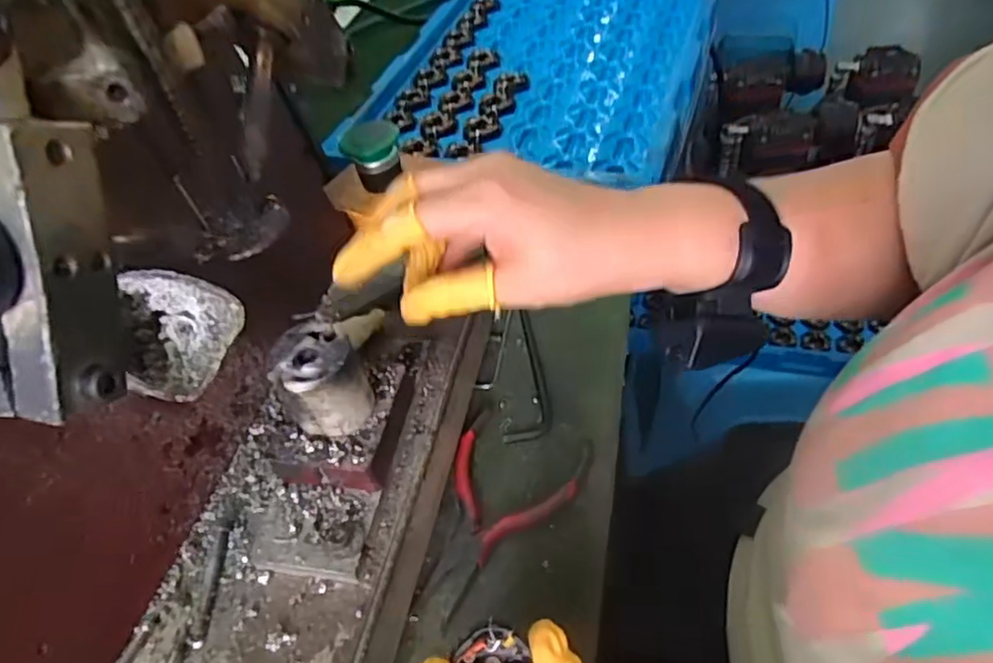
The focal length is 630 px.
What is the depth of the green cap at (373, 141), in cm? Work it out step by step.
Opposite edges: (338, 144), (400, 144)
Actual size across the view: about 3.9 cm
Size in pixels = 400 - 338 = 62 px
Distance from the camera = focal length * actual size / size in pixels = 630 * 3.9 / 62 = 39.6 cm
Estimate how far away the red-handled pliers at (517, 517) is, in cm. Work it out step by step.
Opposite edges: (477, 429), (445, 631)
Actual size across the view: about 10.7 cm
Size in pixels = sqrt((477 - 445)^2 + (631 - 429)^2) = 205 px
Distance from the camera = focal length * actual size / size in pixels = 630 * 10.7 / 205 = 32.9 cm
